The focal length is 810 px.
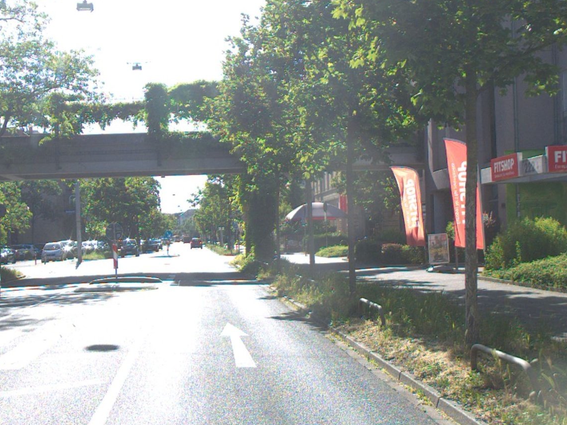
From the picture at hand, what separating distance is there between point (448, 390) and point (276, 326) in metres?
6.60

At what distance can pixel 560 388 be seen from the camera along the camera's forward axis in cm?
653

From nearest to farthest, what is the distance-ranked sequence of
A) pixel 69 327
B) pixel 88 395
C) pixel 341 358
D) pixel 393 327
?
pixel 88 395, pixel 341 358, pixel 393 327, pixel 69 327

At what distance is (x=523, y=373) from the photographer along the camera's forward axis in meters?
7.15

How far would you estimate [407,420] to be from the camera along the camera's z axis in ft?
22.7

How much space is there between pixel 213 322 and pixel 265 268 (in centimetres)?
1671

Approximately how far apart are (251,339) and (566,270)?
7.23 m

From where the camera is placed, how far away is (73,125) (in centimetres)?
4261

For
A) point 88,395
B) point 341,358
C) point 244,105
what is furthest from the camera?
point 244,105

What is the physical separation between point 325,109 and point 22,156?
86.0 feet

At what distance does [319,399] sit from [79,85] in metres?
26.3

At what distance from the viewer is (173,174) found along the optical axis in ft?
139

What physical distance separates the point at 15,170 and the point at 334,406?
110 feet

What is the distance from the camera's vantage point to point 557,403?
20.9ft

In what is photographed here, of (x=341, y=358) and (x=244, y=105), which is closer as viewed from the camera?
(x=341, y=358)

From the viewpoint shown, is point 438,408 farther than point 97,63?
No

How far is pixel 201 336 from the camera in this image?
40.7 feet

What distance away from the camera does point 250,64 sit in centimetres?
2258

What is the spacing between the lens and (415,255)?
29.7m

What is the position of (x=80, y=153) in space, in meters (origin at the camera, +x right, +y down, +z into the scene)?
(-9.73, -2.73, 38.24)

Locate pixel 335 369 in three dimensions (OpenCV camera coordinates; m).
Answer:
(0.60, 1.75, 9.51)

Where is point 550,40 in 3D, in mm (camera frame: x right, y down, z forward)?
(2873, -1773, 9095)

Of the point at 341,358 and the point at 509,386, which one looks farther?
the point at 341,358
